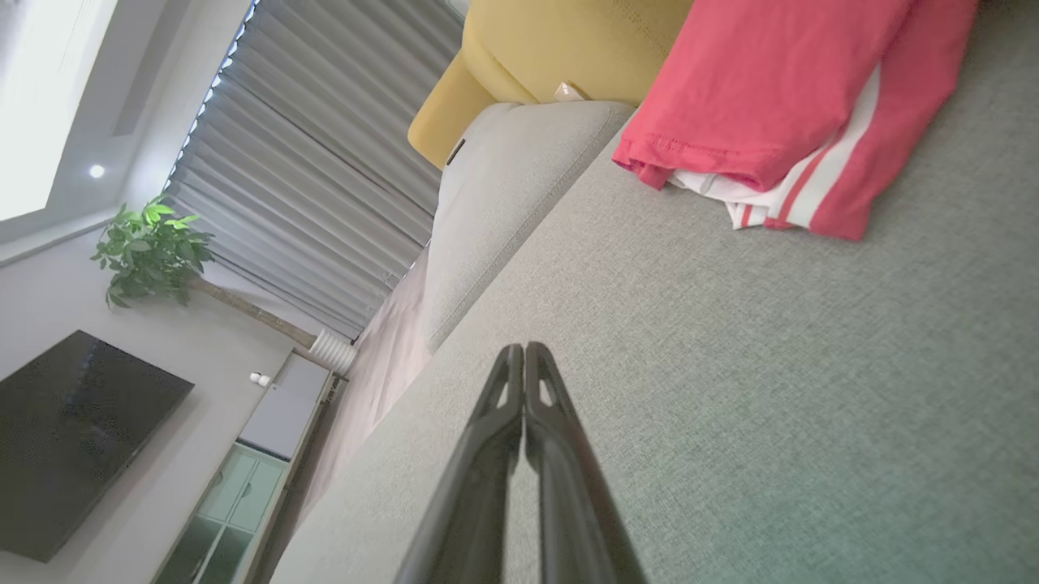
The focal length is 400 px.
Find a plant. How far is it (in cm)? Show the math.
Pixel: (150, 251)
Opposite edges: (122, 307), (175, 213)
Size in the image = sqrt((175 - 122)^2 + (307 - 213)^2) = 108 px
Real size ≈ 81.1 cm
Distance = focal length * real size / size in the image = 400 * 81.1 / 108 = 300.4 cm
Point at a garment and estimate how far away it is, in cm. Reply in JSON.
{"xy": [778, 105], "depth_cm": 18.2}
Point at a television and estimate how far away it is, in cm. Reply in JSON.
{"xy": [74, 439], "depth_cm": 186.1}
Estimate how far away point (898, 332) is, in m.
0.13
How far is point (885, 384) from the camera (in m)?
0.12
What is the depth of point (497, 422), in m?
0.08
